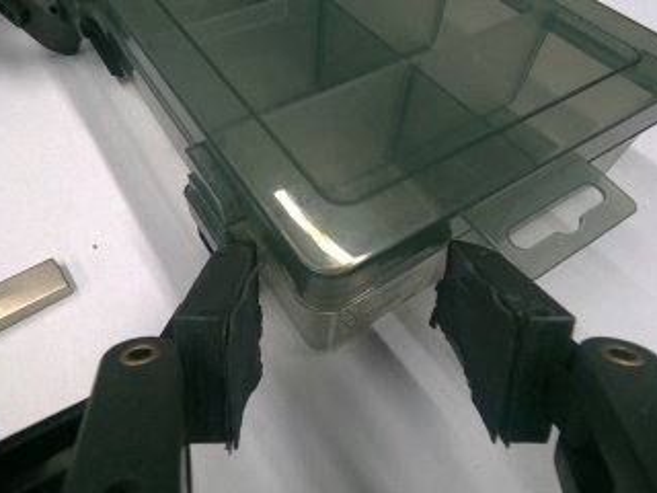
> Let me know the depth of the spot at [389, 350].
0.126 metres
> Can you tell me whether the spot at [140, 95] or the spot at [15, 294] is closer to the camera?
The spot at [15, 294]
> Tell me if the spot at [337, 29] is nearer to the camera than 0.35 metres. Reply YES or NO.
YES
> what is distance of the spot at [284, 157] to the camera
0.101 metres
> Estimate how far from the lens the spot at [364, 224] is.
0.091 metres
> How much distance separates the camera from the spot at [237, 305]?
0.073 metres
